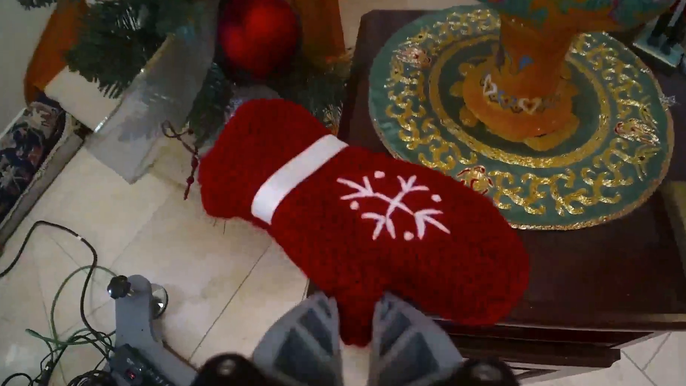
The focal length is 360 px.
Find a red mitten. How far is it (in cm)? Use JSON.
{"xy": [366, 221], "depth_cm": 11.1}
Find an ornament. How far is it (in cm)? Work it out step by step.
Position in the image: (260, 33)
Edge pixels: (219, 18), (297, 48)
Size in the image = sqrt((297 - 219)^2 + (48 - 18)^2) = 84 px
Real size ≈ 7.1 cm
Distance = focal length * real size / size in the image = 360 * 7.1 / 84 = 30.4 cm
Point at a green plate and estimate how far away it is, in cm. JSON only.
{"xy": [605, 170], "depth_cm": 25.1}
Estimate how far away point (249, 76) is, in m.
0.320
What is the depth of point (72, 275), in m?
1.031
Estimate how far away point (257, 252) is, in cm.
100.4
